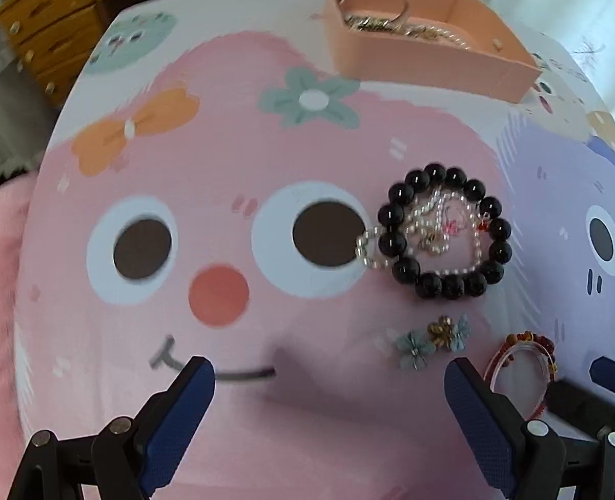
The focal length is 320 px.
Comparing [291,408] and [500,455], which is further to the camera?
[291,408]

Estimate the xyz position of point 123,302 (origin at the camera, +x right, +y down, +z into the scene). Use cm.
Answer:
(-10.8, 2.8, 16.1)

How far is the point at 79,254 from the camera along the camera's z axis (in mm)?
169

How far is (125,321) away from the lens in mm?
157

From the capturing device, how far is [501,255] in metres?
0.17

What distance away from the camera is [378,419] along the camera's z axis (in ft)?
0.48

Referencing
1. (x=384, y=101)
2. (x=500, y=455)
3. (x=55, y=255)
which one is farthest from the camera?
(x=384, y=101)

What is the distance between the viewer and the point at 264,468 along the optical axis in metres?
0.14

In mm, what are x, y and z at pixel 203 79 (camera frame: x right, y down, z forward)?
(-84, -137, 217)

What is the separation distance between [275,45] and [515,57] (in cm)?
22.2

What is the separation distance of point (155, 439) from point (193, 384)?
1.14 inches

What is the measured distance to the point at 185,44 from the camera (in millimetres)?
235

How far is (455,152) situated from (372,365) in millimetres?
158

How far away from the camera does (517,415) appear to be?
6.7 cm

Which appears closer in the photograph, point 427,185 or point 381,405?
point 381,405

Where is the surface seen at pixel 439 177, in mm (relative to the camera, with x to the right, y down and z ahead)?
(80, -45, 177)

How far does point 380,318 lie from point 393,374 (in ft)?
0.10

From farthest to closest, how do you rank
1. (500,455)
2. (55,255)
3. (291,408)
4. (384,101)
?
(384,101)
(55,255)
(291,408)
(500,455)

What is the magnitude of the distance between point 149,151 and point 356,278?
164 millimetres

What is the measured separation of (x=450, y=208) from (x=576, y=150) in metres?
0.20

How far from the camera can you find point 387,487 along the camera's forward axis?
132 mm

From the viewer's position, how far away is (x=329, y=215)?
0.18 m

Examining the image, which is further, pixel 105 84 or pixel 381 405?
pixel 105 84
